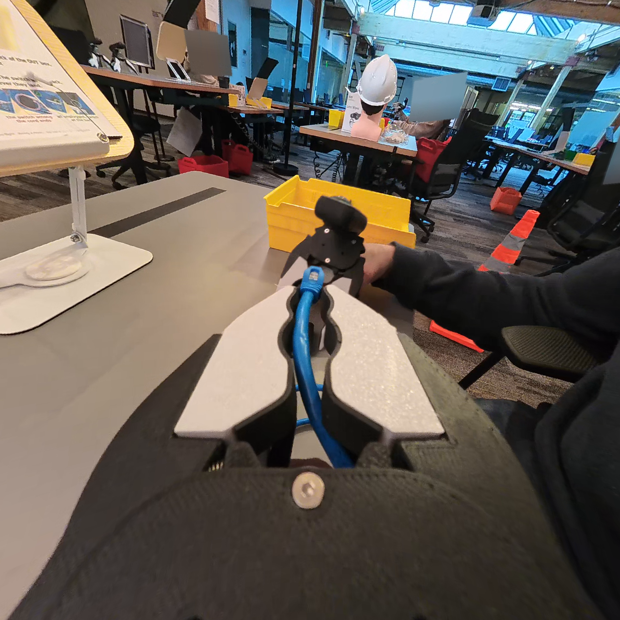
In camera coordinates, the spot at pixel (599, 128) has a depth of 482 centimeters.
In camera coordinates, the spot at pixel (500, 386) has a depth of 128 centimeters.
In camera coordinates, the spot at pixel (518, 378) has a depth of 133 centimeters.
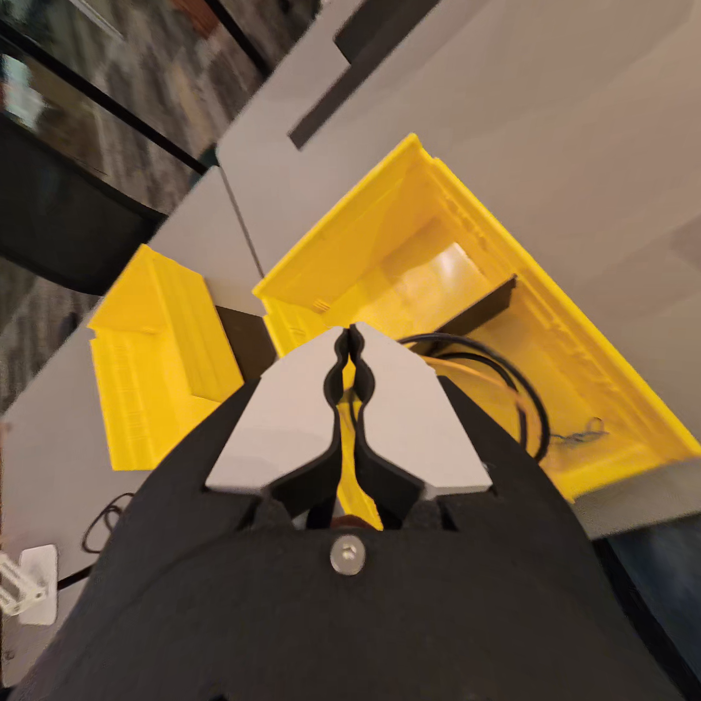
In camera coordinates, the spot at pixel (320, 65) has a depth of 45 centimeters.
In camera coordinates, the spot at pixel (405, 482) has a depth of 6 centimeters.
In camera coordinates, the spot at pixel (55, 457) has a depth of 77 centimeters.
